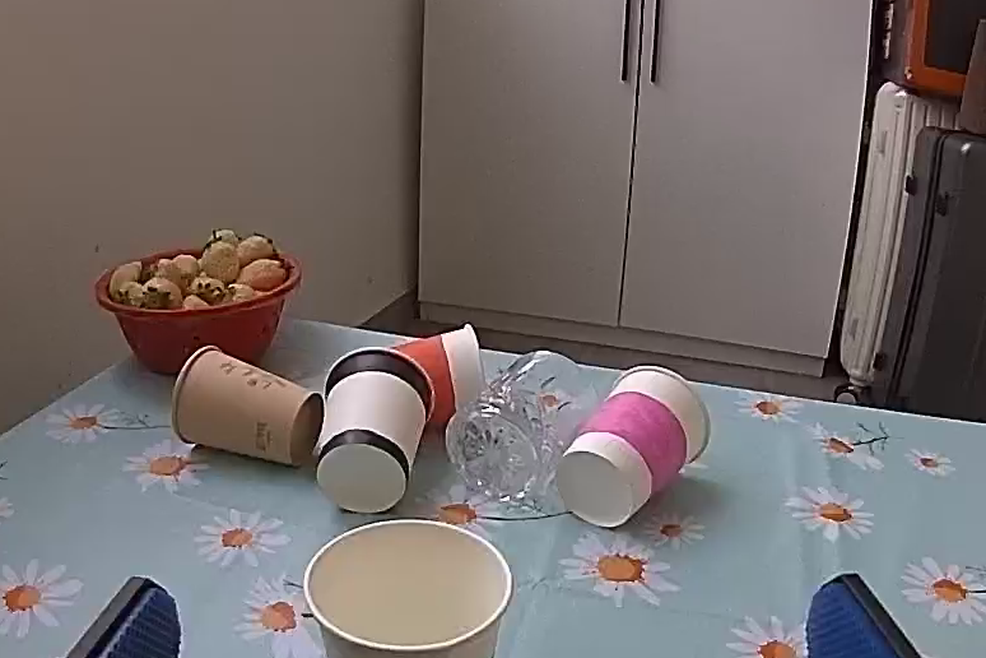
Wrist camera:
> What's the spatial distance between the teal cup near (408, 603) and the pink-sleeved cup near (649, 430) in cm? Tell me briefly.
21.7cm or so.
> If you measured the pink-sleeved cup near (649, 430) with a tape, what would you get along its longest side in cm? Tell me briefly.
Roughly 10.9cm at its longest.
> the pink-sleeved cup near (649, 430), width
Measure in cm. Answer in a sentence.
I'd say 6.1cm.
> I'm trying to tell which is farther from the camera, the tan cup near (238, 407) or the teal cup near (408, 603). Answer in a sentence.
The tan cup is more distant.
